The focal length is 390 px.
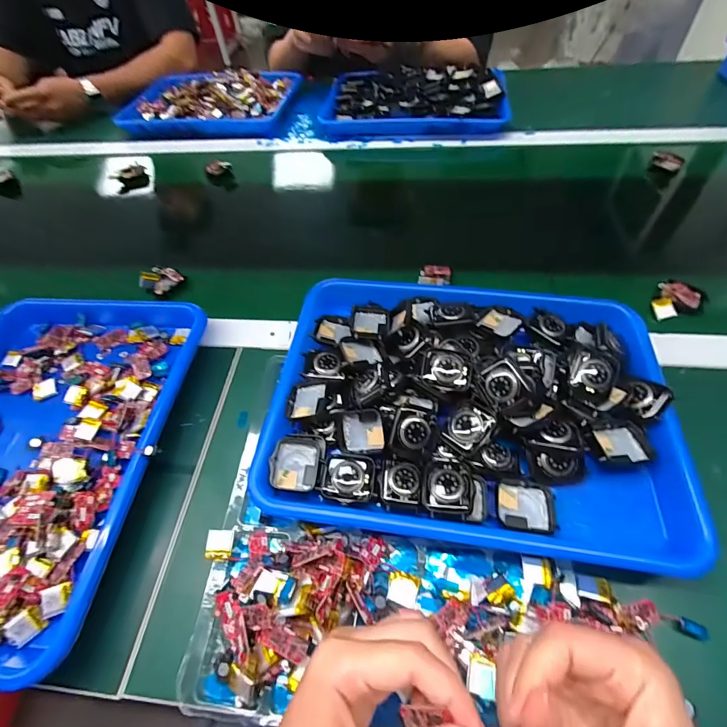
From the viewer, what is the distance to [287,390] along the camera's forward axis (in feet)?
1.134

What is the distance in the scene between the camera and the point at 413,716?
18.0cm

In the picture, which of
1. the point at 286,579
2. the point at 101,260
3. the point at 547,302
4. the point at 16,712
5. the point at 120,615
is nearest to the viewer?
the point at 286,579

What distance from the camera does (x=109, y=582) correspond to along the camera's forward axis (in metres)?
0.308

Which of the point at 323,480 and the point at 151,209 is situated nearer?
the point at 323,480

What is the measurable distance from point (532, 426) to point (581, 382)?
5.7 centimetres

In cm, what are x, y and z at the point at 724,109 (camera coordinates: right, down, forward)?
(67.5, -47.5, 73.5)

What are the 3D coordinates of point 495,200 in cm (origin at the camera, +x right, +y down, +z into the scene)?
(34.6, -42.7, 103.4)

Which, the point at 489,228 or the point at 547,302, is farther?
the point at 489,228

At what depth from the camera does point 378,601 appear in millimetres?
263

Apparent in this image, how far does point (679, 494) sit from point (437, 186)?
0.967 m

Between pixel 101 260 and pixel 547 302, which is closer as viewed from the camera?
pixel 547 302

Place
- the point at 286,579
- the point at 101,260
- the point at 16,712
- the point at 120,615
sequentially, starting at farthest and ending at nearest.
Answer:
the point at 101,260 → the point at 16,712 → the point at 120,615 → the point at 286,579

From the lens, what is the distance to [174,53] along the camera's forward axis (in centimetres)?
91.3

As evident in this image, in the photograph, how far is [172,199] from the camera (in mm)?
1313

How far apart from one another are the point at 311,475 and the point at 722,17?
78.10 inches

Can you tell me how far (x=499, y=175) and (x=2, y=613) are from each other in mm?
1154

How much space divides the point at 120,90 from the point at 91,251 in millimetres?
516

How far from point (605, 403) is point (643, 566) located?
0.116m

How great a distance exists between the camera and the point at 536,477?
11.97 inches

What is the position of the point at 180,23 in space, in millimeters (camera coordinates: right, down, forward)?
(-552, -1027, 1190)

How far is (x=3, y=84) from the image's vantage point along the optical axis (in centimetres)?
81.9

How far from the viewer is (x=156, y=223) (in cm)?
132.1
